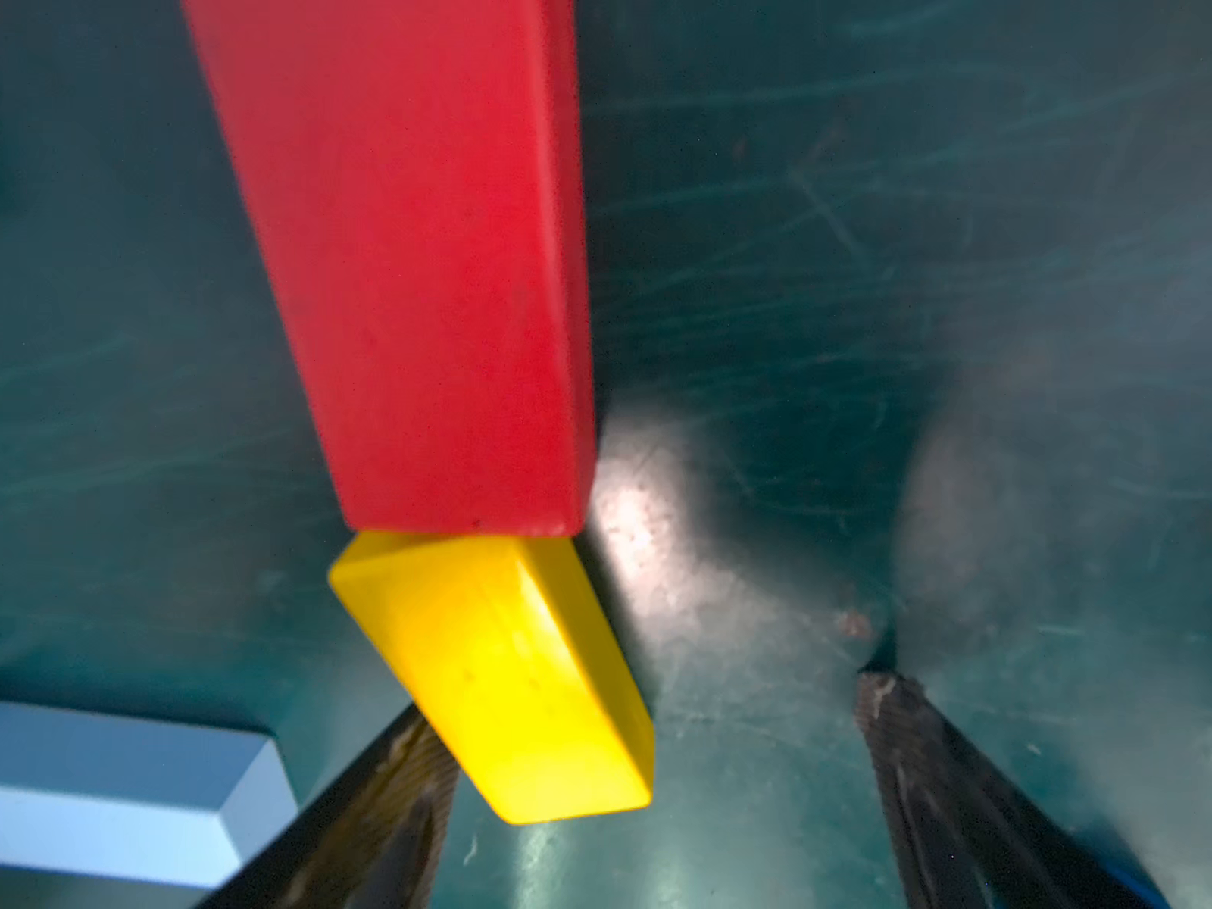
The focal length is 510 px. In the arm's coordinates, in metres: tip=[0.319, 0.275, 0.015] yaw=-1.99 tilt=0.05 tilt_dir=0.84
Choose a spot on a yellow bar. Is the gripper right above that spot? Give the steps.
Yellow bar: at (497, 669)
Spot straight below the gripper: (680, 708)
Offset right in the image ~ -0.027 m
Offset up in the image ~ 0.028 m
Image right, in the arm's axes = (cos(yaw), sin(yaw)) = (cos(-1.99), sin(-1.99)) = (-0.407, -0.913)
Image up, in the arm's axes = (-sin(yaw), cos(yaw)) = (0.913, -0.407)
Move = offset right * image right + offset up * image up = -0.027 * (-0.407, -0.913) + 0.028 * (0.913, -0.407) = (0.037, 0.013) m
Target = tip + move = (0.319, 0.275) + (0.037, 0.013) = (0.356, 0.288) m
Length of the move = sqrt(0.037**2 + 0.013**2) = 0.039 m
Lined up (within 0.02 m)? 0.039 >= 0.02, so no
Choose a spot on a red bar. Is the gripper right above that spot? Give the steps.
Red bar: at (417, 259)
Spot straight below the gripper: (680, 708)
Offset right in the image ~ -0.027 m
Offset up in the image ~ 0.081 m
Image right, in the arm's axes = (cos(yaw), sin(yaw)) = (cos(-1.99), sin(-1.99)) = (-0.407, -0.913)
Image up, in the arm's axes = (-sin(yaw), cos(yaw)) = (0.913, -0.407)
Move = offset right * image right + offset up * image up = -0.027 * (-0.407, -0.913) + 0.081 * (0.913, -0.407) = (0.085, -0.008) m
Target = tip + move = (0.319, 0.275) + (0.085, -0.008) = (0.404, 0.267) m
Length of the move = sqrt(0.085**2 + (-0.008)**2) = 0.085 m
Lined up (within 0.02 m)? 0.085 >= 0.02, so no
